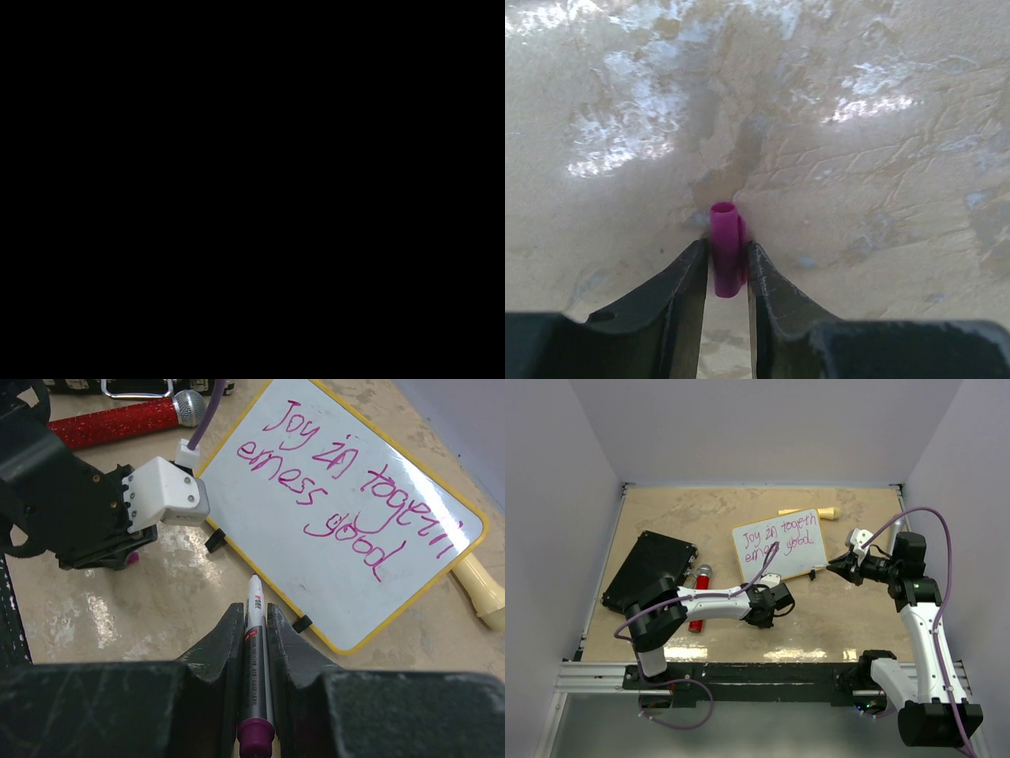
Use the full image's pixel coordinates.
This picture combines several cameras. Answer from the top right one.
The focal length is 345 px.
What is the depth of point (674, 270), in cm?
10.9
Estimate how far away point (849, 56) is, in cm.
11.9
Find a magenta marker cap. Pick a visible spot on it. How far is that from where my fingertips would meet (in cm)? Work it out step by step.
Where the fingertips would meet: pixel (726, 247), depth ~ 14.8 cm
Magenta marker cap: pixel (725, 240), depth ~ 13.8 cm
Ahead = object depth - fingertip depth = 13.8 - 14.8 = -1.0 cm
Right of the fingertips ~ 0.0 cm
Down from the fingertips ~ -0.5 cm
Total distance = sqrt(ahead**2 + right**2 + down**2) = sqrt((-1.0)**2 + 0.0**2 + (-0.5)**2) = 1.1 cm
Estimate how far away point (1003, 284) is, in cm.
16.3
